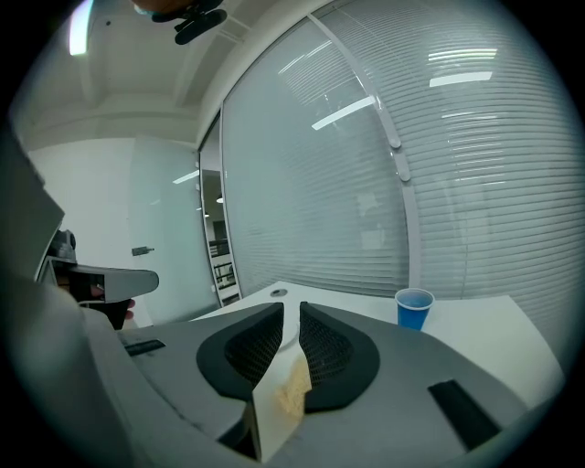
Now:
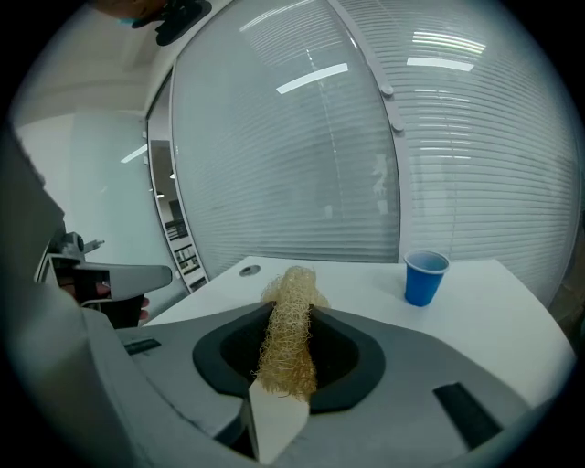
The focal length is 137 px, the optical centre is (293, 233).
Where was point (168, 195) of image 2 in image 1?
[213, 215]
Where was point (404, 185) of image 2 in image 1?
[413, 227]
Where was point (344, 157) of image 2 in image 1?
[360, 204]
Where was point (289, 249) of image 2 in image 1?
[313, 278]
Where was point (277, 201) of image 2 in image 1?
[306, 237]
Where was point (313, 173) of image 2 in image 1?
[335, 216]
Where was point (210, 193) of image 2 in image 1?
[252, 224]
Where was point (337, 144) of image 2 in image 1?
[355, 193]
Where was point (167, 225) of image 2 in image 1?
[211, 243]
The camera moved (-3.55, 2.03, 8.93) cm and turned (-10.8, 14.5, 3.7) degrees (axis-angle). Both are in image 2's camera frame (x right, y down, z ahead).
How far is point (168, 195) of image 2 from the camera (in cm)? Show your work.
Same point in image 1: (213, 215)
Lens distortion: too large to triangulate
Estimated depth ≈ 164.6 cm
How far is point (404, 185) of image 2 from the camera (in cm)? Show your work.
Same point in image 1: (413, 227)
Lens distortion: too large to triangulate
Estimated depth ≈ 26.9 cm
